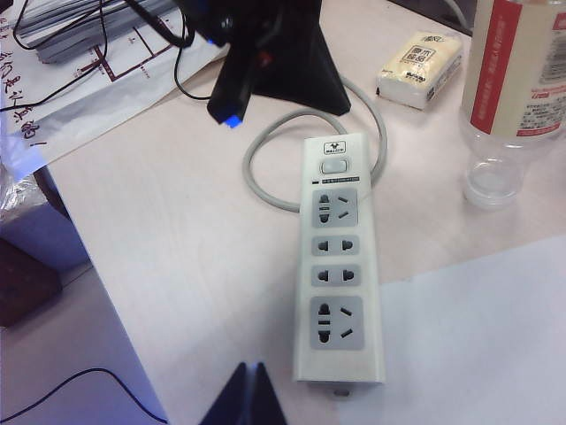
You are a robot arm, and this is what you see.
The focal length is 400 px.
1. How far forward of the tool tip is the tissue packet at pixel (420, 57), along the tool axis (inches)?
Estimated 13.8 in.
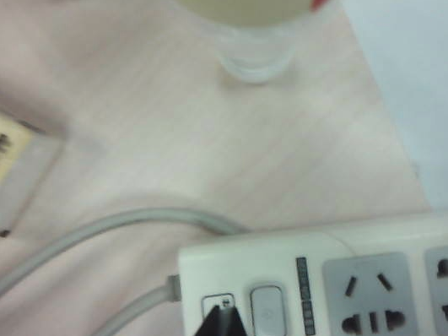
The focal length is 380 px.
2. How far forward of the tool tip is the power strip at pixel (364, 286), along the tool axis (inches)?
Estimated 1.7 in.
